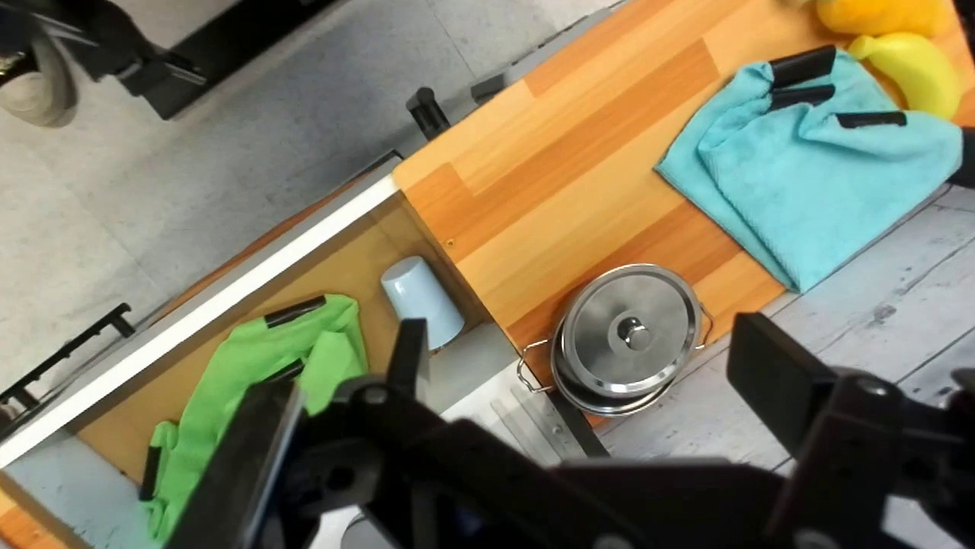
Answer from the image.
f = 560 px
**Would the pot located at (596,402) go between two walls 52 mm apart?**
no

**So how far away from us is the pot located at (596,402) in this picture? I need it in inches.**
approx. 15.4 in

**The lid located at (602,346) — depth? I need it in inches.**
approx. 15.0 in

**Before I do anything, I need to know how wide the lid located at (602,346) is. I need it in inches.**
approx. 3.8 in

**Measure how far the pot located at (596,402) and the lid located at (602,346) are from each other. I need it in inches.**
approx. 1.7 in

